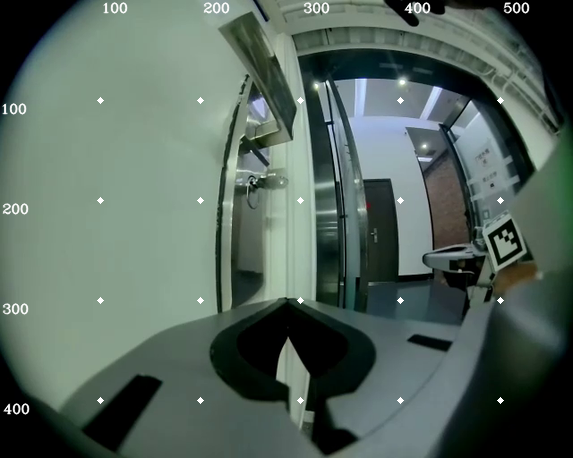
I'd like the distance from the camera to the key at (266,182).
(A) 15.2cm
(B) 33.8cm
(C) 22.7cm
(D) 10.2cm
A
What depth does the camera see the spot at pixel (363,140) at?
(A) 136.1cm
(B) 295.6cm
B
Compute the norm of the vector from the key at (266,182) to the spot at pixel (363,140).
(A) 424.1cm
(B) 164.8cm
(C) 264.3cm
A
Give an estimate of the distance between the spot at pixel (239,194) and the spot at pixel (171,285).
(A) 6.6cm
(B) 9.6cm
B
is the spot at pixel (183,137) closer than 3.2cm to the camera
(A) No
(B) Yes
A
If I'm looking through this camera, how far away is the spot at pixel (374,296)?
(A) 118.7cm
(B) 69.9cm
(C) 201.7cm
C
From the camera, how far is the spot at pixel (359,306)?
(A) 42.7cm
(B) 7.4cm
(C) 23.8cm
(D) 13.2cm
A
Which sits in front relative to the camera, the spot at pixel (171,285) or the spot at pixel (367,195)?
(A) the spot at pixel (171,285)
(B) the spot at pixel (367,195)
A
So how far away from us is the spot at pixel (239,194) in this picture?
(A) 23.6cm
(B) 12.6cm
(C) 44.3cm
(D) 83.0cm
B
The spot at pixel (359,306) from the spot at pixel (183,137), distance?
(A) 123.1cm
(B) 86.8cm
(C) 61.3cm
C
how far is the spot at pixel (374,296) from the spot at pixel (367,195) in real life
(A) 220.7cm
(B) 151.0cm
A
